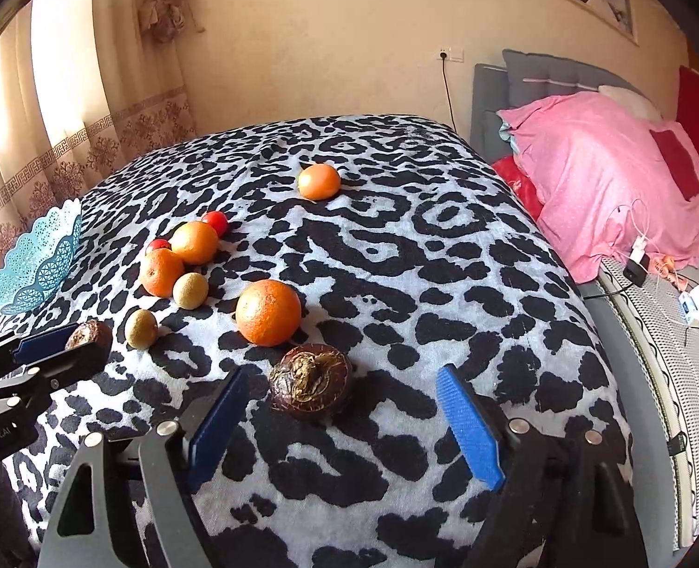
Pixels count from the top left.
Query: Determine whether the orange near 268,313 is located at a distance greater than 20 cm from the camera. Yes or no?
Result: No
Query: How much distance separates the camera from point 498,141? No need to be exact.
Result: 126 cm
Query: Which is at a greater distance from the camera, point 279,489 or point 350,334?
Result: Point 350,334
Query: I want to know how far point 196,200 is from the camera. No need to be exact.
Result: 30 cm
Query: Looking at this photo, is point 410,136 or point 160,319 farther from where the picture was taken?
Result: Point 410,136
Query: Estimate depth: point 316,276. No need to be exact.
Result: 20 cm
